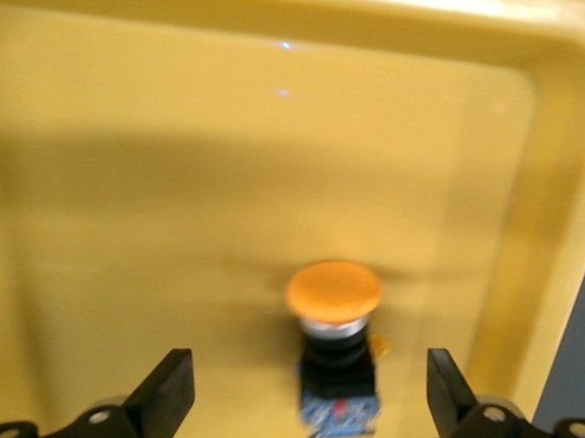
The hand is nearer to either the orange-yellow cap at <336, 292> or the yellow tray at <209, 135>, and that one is the orange-yellow cap.
